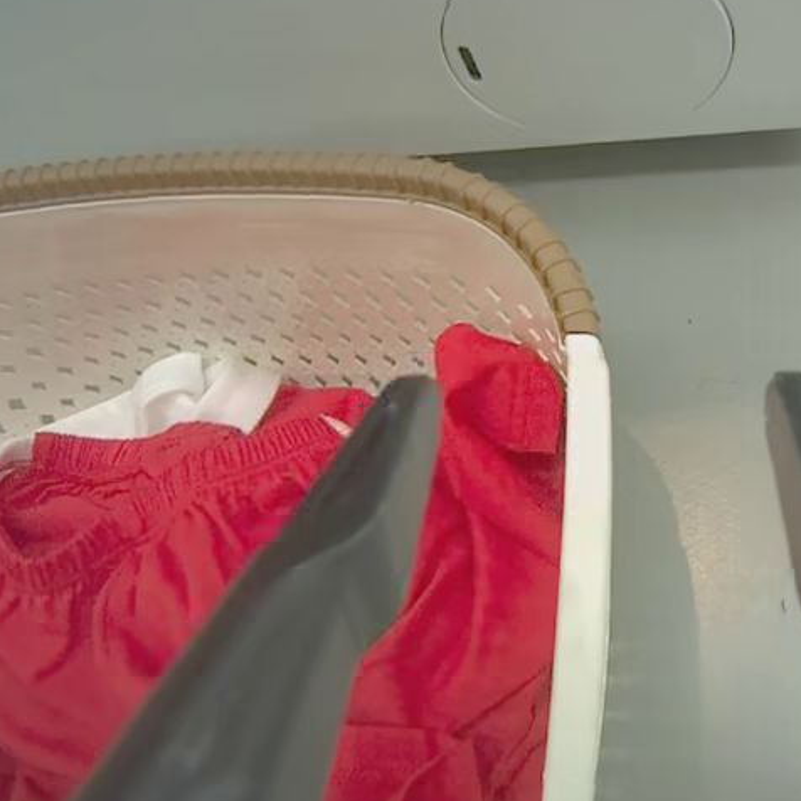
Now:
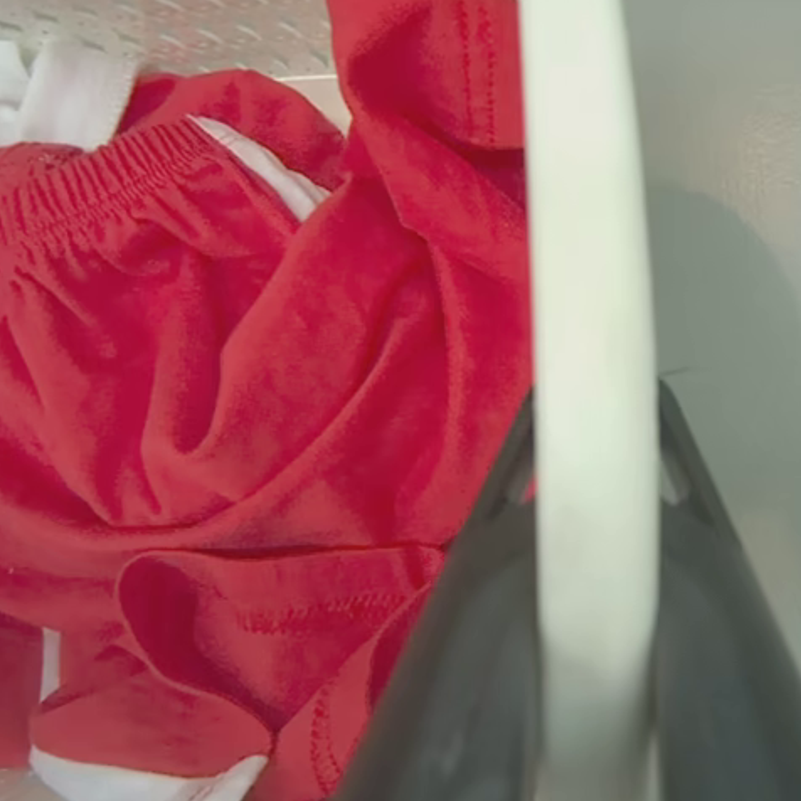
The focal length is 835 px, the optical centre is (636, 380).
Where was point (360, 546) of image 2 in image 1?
[396, 724]
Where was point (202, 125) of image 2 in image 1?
[329, 421]
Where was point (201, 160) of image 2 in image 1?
[329, 443]
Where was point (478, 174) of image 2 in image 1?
[512, 468]
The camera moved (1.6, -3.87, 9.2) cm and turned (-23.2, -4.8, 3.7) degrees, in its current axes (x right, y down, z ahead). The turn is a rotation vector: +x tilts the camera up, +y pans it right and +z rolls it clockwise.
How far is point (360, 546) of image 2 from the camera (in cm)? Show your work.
Match in image 1: (396, 724)
Lens distortion: small
Corrected for the turn = (396, 724) rotated by (23.2, 4.8, -3.7) degrees = (496, 376)
Parallax in y = 376 - 546 = -170 px
Pixels from centre = 376 - 380 = -4 px
Depth = (focal length * move down - pixels from centre * move ahead) / parallax = (835 * (-3.87) - (-4) * 9.2) / (-170) = (-3231.45 - (-36.8)) / (-170) = -3194.65 / (-170) = 18.8 cm
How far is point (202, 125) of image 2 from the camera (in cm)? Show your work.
Match in image 1: (329, 421)
Lens distortion: small
Corrected for the turn = (329, 421) rotated by (23.2, 4.8, -3.7) degrees = (383, 92)
Parallax in x = 383 - 202 = 181 px
Pixels from centre = 383 - 636 = -253 px
Depth = (focal length * move right - pixels from centre * move ahead) / parallax = (835 * 1.6 - (-253) * 9.2) / 181 = (1336 - (-2327.6)) / 181 = 3663.6 / 181 = 20.2 cm
